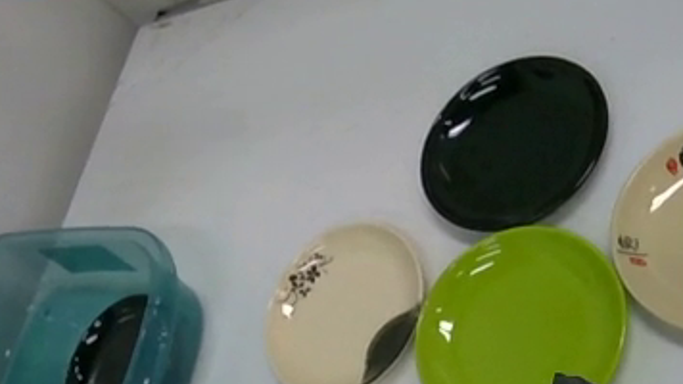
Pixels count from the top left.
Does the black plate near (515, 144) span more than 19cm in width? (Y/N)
N
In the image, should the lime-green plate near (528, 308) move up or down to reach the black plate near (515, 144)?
up
